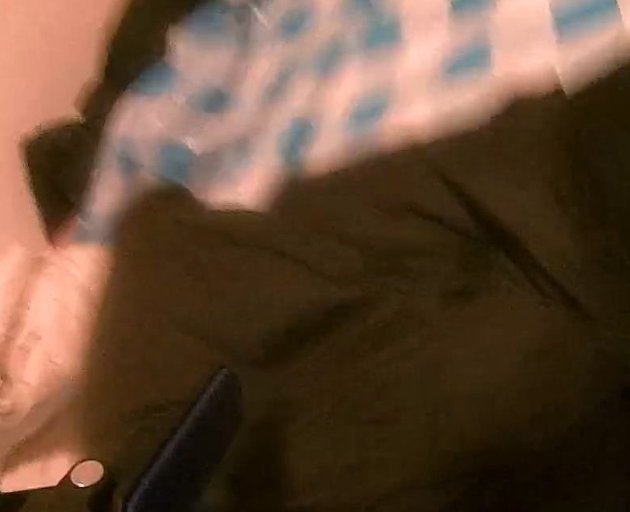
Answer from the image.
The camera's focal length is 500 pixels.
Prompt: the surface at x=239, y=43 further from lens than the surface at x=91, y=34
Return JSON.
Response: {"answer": false}

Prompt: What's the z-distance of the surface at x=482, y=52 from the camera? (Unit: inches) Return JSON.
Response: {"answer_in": 15.1}

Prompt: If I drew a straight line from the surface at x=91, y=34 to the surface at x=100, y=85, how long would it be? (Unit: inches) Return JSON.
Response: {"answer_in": 11.7}

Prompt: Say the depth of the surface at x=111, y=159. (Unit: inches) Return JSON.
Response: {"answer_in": 25.9}

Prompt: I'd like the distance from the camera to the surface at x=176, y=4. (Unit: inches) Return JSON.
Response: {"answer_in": 26.3}

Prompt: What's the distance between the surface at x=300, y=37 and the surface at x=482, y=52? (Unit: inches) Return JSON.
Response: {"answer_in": 12.1}

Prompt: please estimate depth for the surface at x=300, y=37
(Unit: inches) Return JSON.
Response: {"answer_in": 24.2}

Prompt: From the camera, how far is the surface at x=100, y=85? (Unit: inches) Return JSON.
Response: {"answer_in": 27.6}

